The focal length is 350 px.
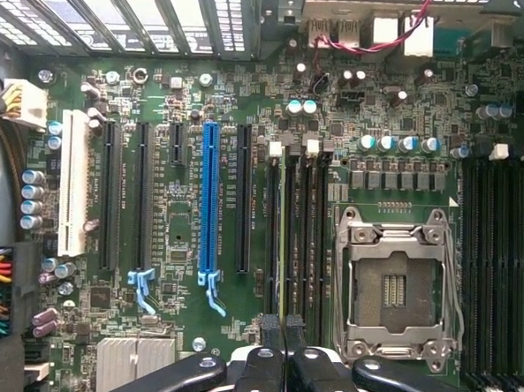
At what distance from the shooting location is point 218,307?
0.204 meters

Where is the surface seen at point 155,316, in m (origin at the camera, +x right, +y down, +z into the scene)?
(-0.067, 0.076, 0.217)

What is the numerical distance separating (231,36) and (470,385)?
254 millimetres

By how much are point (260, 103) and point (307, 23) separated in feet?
0.180

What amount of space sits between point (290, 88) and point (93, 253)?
162mm

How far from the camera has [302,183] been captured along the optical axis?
0.720ft

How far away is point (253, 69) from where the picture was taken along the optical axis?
223 mm

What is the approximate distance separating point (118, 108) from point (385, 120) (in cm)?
17.0

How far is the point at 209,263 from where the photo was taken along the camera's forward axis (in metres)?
0.211

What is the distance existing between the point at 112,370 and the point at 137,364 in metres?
0.015

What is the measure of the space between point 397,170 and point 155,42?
167 mm

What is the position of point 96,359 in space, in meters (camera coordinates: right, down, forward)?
(-0.104, 0.103, 0.216)

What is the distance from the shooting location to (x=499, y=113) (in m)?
0.219

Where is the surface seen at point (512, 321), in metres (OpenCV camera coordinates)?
(0.160, 0.081, 0.220)

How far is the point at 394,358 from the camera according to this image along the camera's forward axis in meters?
0.215

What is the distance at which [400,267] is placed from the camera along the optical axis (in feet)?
0.717

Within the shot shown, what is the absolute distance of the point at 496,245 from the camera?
221 mm

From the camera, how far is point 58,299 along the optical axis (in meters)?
0.216
